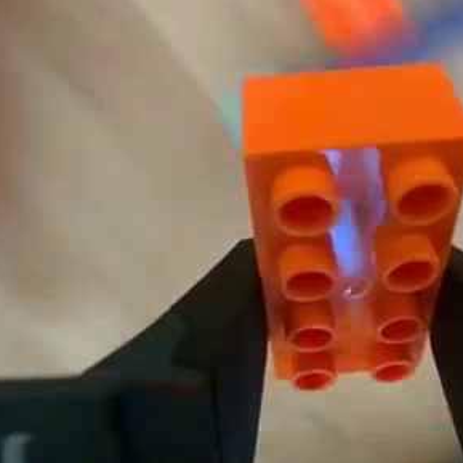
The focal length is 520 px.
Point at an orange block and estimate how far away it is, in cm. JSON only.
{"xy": [361, 133], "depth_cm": 7.0}
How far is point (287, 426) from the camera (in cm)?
24.5
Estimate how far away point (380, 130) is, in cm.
7.0
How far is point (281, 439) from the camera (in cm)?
24.6
